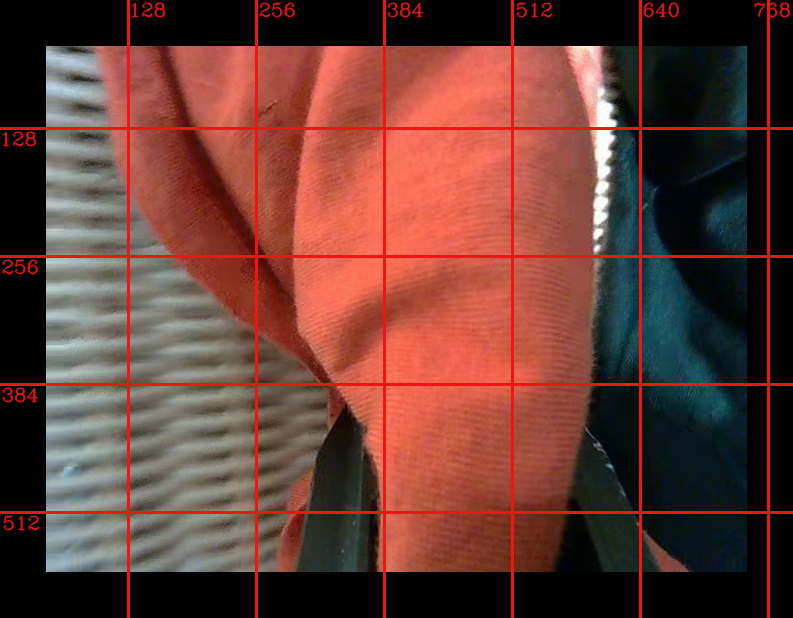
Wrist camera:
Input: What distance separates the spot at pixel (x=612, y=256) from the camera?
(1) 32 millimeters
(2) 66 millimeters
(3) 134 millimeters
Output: (3)
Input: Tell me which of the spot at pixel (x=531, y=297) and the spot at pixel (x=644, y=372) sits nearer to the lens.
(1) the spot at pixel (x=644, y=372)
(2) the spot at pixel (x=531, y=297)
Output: (2)
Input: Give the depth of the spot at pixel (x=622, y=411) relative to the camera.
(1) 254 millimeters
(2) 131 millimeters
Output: (2)
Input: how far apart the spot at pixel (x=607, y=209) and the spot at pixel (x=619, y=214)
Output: 4 millimeters
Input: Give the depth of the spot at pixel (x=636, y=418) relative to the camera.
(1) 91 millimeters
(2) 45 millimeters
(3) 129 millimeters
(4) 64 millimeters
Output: (3)
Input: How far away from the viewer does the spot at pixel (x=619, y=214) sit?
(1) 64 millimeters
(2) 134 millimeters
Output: (2)
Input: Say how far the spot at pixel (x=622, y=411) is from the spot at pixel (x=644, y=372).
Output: 14 millimeters
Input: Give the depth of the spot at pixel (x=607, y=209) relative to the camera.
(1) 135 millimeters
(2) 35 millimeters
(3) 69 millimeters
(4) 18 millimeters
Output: (1)
